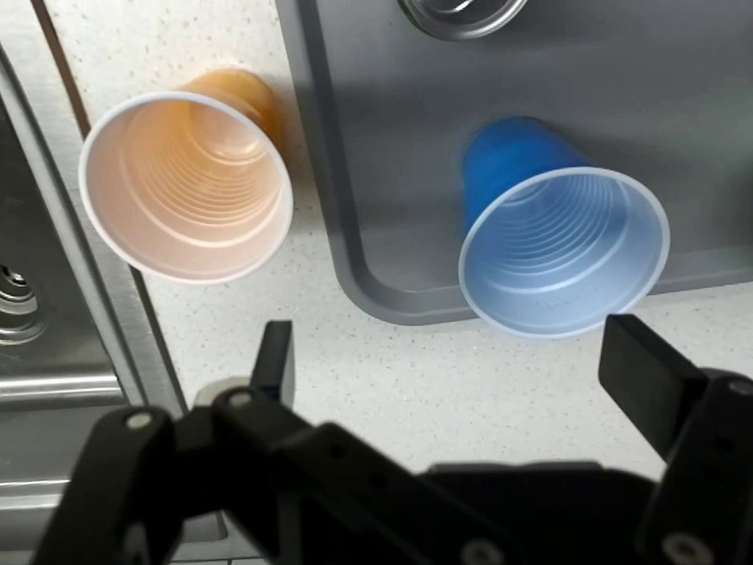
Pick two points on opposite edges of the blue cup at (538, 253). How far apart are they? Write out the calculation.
Actual size ~ 9.0 cm
Endpoints: (495, 326), (592, 163)
Size in pixels = sqrt((592 - 495)**2 + (326 - 163)**2) = 190 px
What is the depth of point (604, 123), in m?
0.35
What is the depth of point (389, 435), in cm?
50.3
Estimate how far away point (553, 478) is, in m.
0.09
